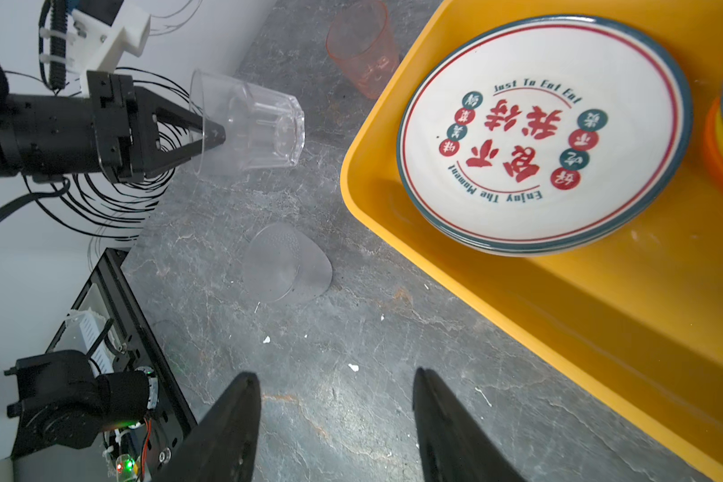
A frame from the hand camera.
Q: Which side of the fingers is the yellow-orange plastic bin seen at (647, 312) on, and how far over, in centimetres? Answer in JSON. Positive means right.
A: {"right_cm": 22.0}
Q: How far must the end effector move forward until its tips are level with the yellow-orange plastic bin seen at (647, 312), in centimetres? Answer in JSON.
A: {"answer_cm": 9.4}
